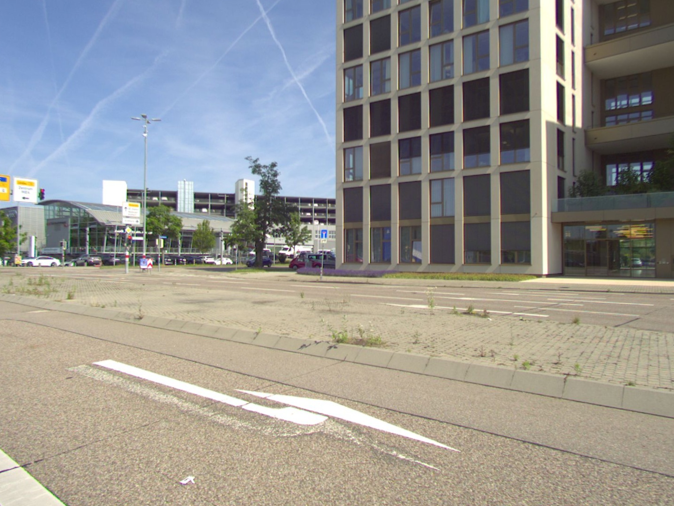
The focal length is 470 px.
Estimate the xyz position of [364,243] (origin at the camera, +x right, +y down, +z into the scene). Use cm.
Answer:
(235, -78, 4000)

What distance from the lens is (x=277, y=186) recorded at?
5284cm

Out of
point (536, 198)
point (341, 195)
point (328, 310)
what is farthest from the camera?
point (341, 195)

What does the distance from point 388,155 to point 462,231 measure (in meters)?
9.05

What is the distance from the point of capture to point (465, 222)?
35.3 metres

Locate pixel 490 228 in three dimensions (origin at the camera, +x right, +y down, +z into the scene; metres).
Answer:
(11.17, -1.76, 34.32)

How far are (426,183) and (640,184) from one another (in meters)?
14.4

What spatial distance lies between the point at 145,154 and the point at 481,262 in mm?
31576

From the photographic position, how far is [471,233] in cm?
3515

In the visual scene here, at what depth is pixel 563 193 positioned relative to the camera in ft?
120

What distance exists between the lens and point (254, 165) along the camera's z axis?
49660 millimetres

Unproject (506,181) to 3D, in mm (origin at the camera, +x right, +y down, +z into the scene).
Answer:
(12159, -5020, 33795)

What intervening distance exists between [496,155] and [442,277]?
31.9 ft

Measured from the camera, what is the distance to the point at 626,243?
33.5 metres

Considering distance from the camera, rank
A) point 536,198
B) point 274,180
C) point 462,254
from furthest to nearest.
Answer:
point 274,180
point 462,254
point 536,198

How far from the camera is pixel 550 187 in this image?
33758mm

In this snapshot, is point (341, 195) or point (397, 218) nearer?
point (397, 218)

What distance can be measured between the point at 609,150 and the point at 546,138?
13273mm

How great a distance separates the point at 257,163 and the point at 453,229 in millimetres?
23547

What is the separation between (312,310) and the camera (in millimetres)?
10391

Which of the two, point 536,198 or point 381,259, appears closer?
point 536,198

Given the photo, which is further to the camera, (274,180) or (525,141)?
(274,180)

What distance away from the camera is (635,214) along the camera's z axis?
101 feet
